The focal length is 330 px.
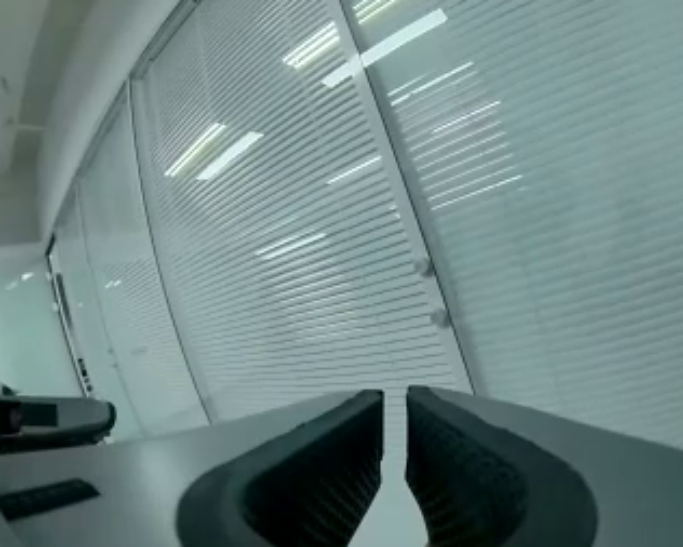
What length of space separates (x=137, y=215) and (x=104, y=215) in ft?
1.643

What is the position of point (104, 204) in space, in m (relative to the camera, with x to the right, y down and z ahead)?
(-1.353, -0.348, 1.675)

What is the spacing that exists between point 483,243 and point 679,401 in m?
0.505

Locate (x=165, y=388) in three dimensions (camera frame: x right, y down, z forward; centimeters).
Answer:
(-86.8, 56.9, 154.1)

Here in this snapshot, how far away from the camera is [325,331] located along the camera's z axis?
0.863 m

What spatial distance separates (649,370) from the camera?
0.437 m

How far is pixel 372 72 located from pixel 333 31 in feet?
0.588

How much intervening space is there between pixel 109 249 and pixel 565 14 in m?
2.188

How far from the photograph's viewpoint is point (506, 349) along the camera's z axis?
0.595 m

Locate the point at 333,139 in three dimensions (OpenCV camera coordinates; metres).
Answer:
(-0.024, -0.316, 0.736)

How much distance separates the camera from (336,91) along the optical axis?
2.316 ft

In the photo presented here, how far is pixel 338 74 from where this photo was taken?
694 mm

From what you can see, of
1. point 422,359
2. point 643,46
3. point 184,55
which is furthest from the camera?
point 184,55

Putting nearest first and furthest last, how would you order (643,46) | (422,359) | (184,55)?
(643,46) → (422,359) → (184,55)

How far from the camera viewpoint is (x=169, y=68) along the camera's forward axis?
1.137 meters

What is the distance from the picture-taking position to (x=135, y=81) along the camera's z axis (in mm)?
1325

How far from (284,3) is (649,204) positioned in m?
1.030

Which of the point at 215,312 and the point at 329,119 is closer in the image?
the point at 329,119

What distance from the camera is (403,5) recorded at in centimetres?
56.6

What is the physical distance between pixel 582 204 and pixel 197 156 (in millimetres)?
1138

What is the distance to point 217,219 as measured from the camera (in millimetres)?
1045

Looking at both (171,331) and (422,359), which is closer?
(422,359)

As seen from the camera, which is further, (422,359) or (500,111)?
(422,359)
